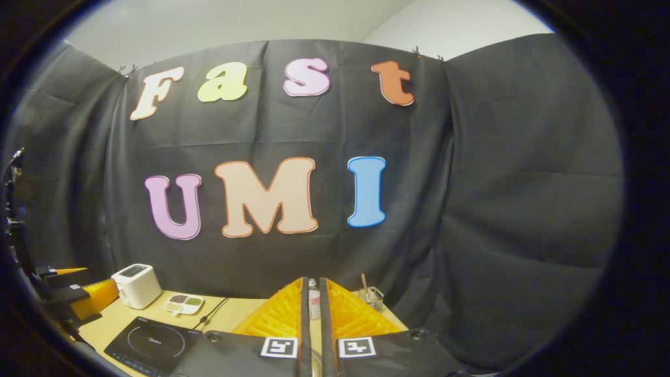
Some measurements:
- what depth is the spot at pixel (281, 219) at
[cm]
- Approximately 77.3 cm.
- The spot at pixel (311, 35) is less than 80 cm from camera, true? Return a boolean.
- False
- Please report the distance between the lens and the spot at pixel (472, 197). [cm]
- Approximately 78.3 cm.
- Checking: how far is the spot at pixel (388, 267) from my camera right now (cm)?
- Approximately 88.8 cm.
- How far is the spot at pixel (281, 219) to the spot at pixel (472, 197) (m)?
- Approximately 0.821 m.
